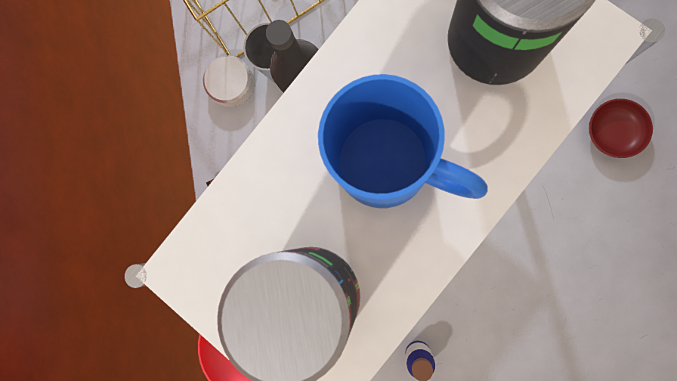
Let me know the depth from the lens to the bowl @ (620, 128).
Around 31.9 inches.
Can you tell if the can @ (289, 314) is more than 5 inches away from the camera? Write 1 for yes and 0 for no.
1
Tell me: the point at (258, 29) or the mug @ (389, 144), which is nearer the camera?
The mug @ (389, 144), by the look of it.
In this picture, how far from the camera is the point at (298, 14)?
34.5 inches from the camera.
